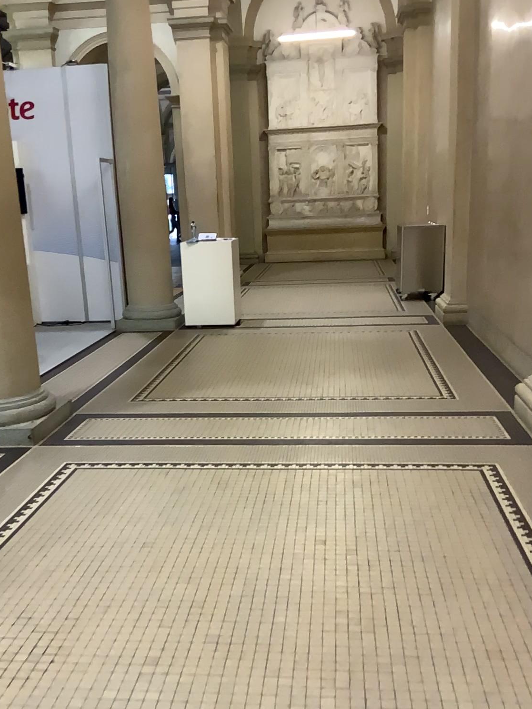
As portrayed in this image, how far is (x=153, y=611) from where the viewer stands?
2752mm

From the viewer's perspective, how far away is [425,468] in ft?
13.4

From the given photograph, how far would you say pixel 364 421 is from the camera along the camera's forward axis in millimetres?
4728

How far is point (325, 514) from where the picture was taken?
11.7 feet

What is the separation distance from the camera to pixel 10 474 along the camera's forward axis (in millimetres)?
4186

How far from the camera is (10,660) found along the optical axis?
247cm

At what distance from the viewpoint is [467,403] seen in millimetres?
4919

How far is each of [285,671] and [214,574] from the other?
71 centimetres

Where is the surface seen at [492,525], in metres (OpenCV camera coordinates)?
(1.01, 0.76, 3.36)

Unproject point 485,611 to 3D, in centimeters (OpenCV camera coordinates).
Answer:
(78, 91, 267)

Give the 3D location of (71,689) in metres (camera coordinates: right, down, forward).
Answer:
(-0.60, 1.04, 2.31)

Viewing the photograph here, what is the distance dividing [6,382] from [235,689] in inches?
124

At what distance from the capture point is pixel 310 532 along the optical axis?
3.37 metres

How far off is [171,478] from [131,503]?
375 millimetres

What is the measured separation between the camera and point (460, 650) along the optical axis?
2.44 meters
